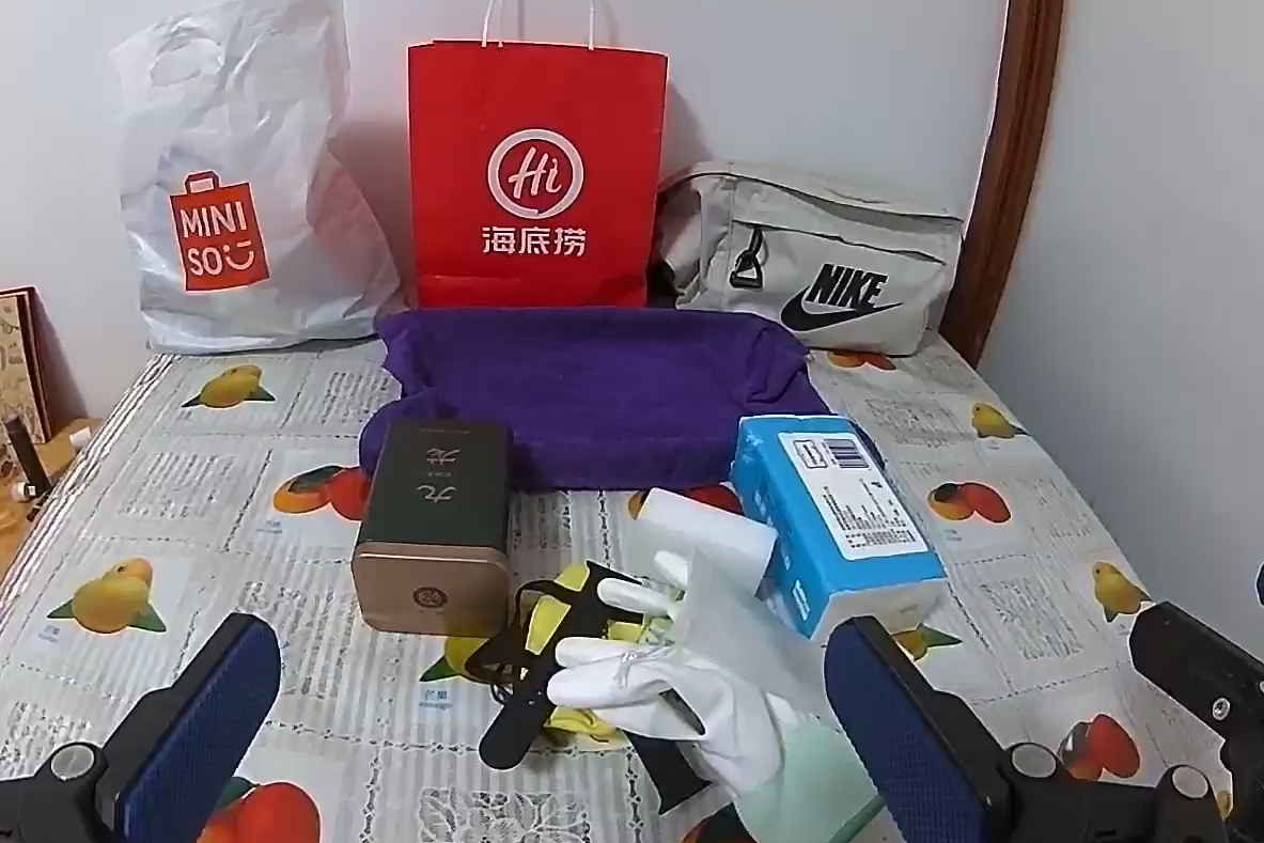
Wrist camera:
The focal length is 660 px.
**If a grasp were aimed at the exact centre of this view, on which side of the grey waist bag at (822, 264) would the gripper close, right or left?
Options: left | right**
left

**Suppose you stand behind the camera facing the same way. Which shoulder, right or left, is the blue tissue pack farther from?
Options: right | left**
left

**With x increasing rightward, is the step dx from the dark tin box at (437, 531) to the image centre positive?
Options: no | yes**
yes

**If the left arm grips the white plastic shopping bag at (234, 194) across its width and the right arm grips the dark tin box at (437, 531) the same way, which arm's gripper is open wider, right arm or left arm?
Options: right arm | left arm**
left arm

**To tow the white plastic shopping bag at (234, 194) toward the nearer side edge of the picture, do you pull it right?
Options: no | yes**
no

